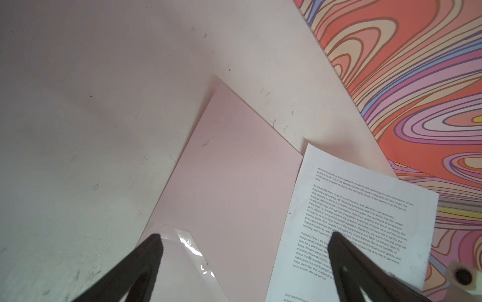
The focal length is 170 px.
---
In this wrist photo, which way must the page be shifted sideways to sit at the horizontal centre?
Left.

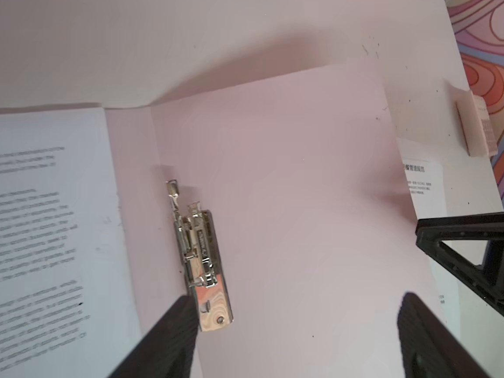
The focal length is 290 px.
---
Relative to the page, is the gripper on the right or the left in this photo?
Right.

